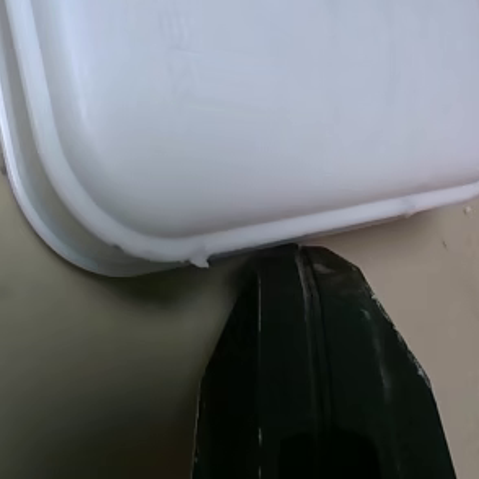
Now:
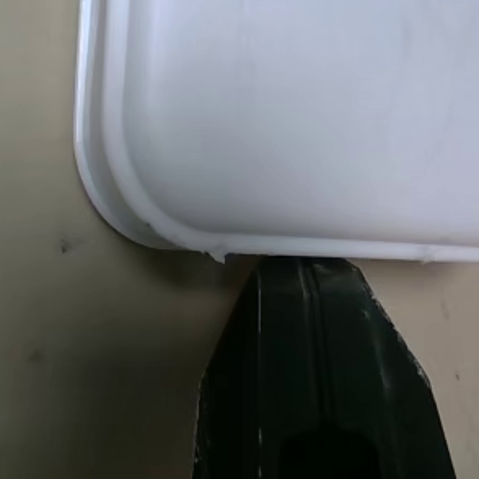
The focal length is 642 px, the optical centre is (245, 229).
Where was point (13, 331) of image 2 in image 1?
out of view
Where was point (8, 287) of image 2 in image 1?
out of view
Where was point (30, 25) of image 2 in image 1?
out of view
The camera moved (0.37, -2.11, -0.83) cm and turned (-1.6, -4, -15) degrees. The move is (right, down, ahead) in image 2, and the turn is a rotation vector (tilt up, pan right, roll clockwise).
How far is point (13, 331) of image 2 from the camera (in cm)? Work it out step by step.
Match in image 1: out of view, so can't triangulate
Depth by eye ≈ 10.2 cm
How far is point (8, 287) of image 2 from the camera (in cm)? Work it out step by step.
Match in image 1: out of view, so can't triangulate
Depth by eye ≈ 10.2 cm
